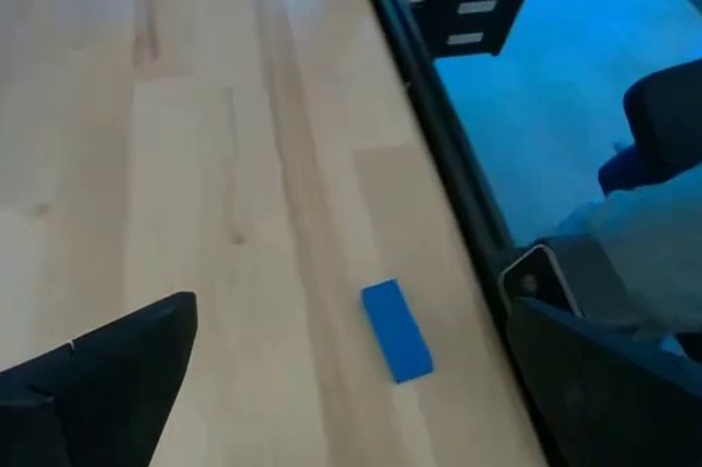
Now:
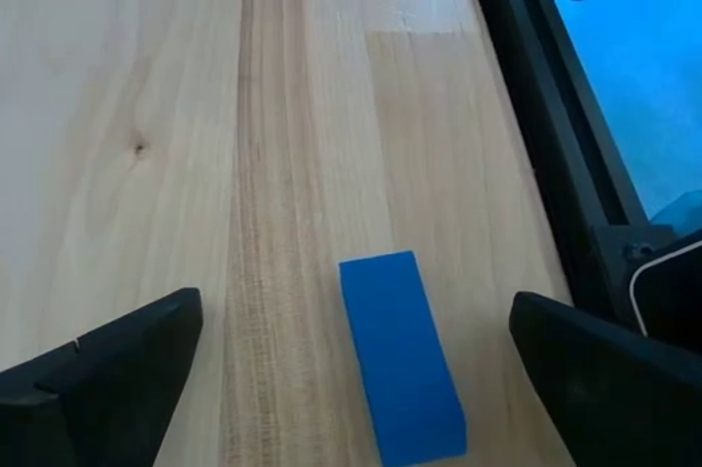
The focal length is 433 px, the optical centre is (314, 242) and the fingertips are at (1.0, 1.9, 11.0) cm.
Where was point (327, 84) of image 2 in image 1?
[334, 188]
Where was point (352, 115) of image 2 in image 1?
[352, 205]
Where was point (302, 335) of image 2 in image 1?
[348, 330]
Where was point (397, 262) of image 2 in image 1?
[388, 285]
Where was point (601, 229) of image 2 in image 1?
[489, 255]
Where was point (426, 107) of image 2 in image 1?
[393, 194]
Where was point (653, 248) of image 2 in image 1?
[510, 260]
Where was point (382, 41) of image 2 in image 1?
[362, 155]
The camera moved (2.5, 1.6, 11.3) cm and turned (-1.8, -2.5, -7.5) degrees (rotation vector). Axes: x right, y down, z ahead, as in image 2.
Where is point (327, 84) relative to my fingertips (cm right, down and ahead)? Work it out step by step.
Match in image 1: (334, 188)
Lens distortion: small
With the camera's turn undone = (334, 188) rotated by (1.8, 2.5, 7.5) degrees = (361, 178)
Disparity in y = 178 - 84 = 94 px
Pixels from centre = 178 - 242 = -64 px
Depth = (focal length · move down - pixels from centre · move ahead) / disparity = (433 · 1.6 - (-64) · 11.3) / 94 = (692.8 - (-723.2)) / 94 = 1416 / 94 = 15.1 cm
Right of the camera = (x - centre x) · depth / focal length = (327 - 314) · 15.1 / 433 = 0.5 cm
Down from the camera = (y - centre y) · depth / focal length = (84 - 242) · 15.1 / 433 = -5.5 cm
Offset = (right, down, depth) - fingertips = (0.5, -5.5, 15.1) - (1.0, 1.9, 11.0) = (-0.5, -7.4, 4.1) cm
Between the fingers? no
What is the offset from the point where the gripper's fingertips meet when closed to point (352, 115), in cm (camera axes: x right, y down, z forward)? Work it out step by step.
Match in image 1: (352, 205)
Lens distortion: small
With the camera's turn undone = (352, 205) rotated by (1.8, 2.5, 7.5) degrees = (377, 198)
Disparity in y = 198 - 115 = 83 px
Pixels from centre = 198 - 242 = -44 px
Depth = (focal length · move down - pixels from centre · move ahead) / disparity = (433 · 1.6 - (-44) · 11.3) / 83 = (692.8 - (-497.2)) / 83 = 1190 / 83 = 14.3 cm
Right of the camera = (x - centre x) · depth / focal length = (352 - 314) · 14.3 / 433 = 1.3 cm
Down from the camera = (y - centre y) · depth / focal length = (115 - 242) · 14.3 / 433 = -4.2 cm
Offset = (right, down, depth) - fingertips = (1.3, -4.2, 14.3) - (1.0, 1.9, 11.0) = (0.3, -6.1, 3.3) cm
Between the fingers? no
